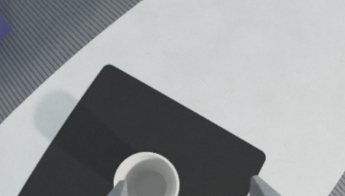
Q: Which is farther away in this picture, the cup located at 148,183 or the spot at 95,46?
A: the spot at 95,46
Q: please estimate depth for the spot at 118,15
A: 1552 mm
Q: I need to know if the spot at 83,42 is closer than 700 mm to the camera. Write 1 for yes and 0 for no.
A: 0
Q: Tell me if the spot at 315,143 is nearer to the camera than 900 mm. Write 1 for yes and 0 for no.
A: 1
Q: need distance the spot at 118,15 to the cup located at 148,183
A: 1301 mm
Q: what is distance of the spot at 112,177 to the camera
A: 436 mm
